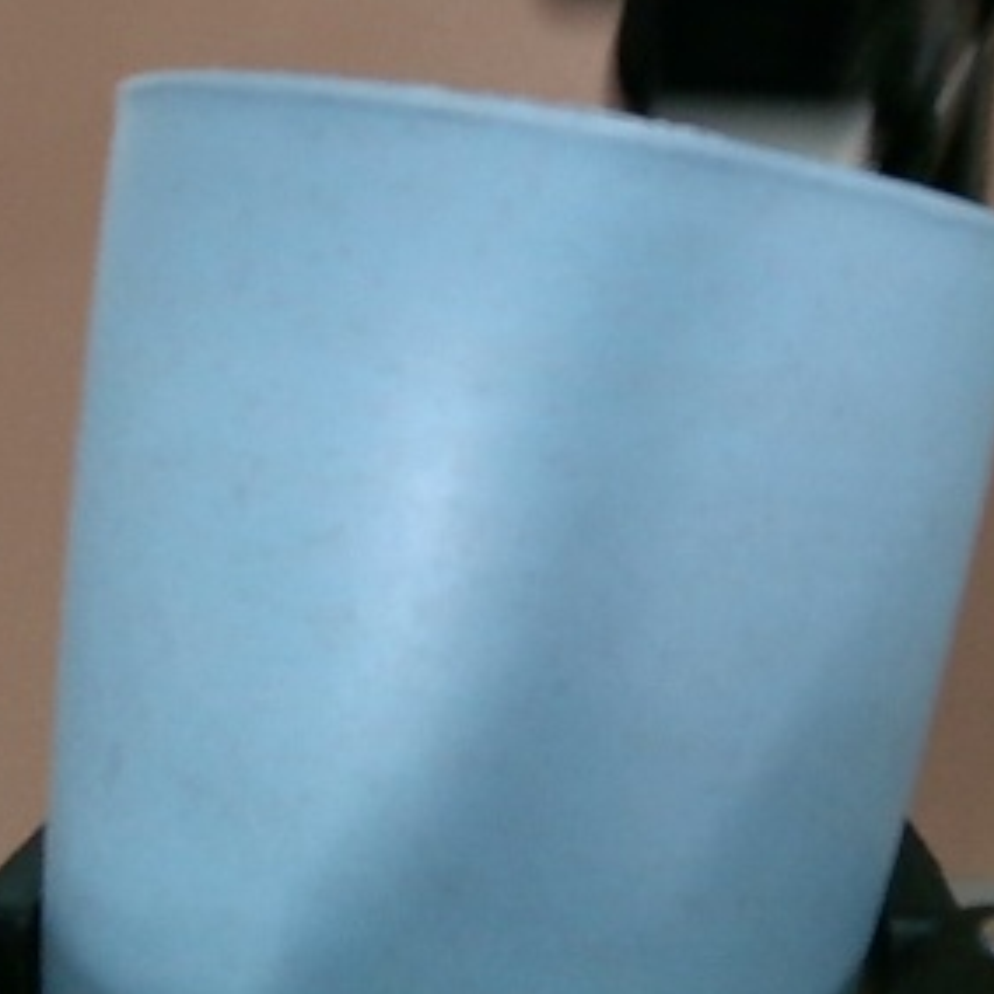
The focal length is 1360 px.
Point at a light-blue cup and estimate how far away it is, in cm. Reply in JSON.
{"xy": [530, 498], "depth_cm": 8.5}
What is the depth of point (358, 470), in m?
0.09
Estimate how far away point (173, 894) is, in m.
0.09
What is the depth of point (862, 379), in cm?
9.1
